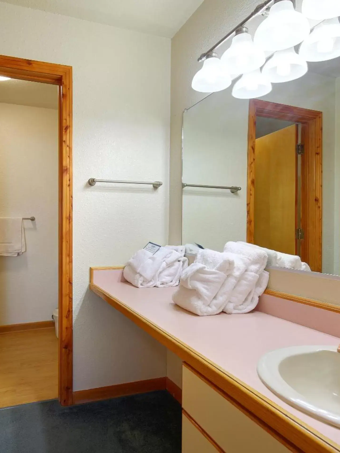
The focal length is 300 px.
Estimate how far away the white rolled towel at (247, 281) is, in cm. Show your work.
Opposite edges: (244, 242), (243, 313)
Real size ≈ 28.6 cm
Apparent size = sqrt((244 - 243)^2 + (313 - 242)^2) = 71 px
Distance from the camera = focal length * real size / apparent size = 300 * 28.6 / 71 = 120.8 cm
